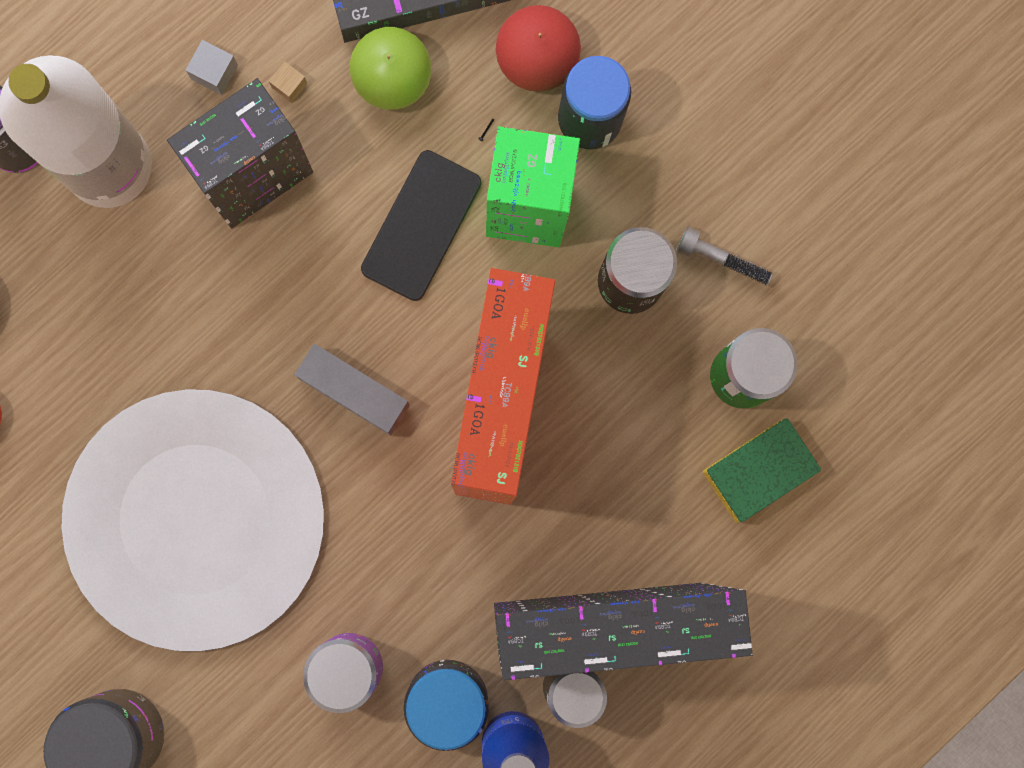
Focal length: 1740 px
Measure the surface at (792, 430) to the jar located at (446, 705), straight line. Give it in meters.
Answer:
It's about 0.42 m.
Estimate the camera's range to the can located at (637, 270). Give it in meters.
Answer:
Its depth is about 1.60 m.
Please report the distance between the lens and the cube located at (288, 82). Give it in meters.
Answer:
The camera is 1.71 m from the cube located at (288, 82).
